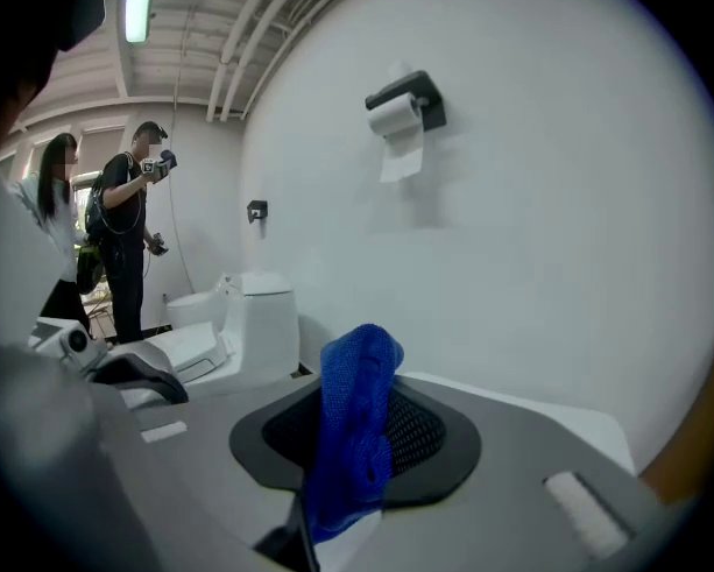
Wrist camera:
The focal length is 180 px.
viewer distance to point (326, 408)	8 centimetres
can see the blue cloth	yes
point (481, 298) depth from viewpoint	33 centimetres
